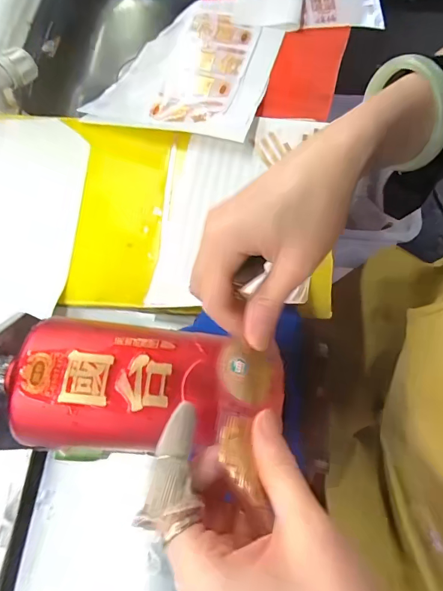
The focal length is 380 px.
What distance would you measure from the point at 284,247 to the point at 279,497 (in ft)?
0.419

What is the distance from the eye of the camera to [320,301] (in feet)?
1.204

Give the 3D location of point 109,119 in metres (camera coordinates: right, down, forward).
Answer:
(-0.141, -0.223, 0.486)

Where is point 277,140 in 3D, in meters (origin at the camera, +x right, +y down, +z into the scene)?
(0.066, -0.181, 0.437)

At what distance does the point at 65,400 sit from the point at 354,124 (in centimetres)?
23.8

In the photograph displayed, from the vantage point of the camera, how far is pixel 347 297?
17.29 inches

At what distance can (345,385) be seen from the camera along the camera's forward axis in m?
0.399

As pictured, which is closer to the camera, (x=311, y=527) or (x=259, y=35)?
(x=311, y=527)

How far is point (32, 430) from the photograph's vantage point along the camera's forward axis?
0.815 ft

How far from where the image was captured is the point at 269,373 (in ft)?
0.825

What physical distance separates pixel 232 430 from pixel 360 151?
0.572ft

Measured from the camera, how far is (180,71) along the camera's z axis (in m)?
0.488

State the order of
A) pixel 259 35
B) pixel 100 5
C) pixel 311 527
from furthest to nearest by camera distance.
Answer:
pixel 100 5 → pixel 259 35 → pixel 311 527

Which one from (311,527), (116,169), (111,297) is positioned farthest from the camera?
(116,169)

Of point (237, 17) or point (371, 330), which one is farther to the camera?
point (237, 17)

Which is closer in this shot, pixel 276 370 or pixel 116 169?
pixel 276 370

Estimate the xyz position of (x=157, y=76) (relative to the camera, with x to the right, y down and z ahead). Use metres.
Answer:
(-0.084, -0.291, 0.503)

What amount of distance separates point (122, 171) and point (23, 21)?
1.157ft

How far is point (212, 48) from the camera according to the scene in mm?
500

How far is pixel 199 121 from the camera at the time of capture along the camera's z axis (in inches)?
17.54

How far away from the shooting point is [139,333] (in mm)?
279

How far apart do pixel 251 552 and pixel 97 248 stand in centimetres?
33.5

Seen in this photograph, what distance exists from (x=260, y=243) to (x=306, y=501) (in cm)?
13.3
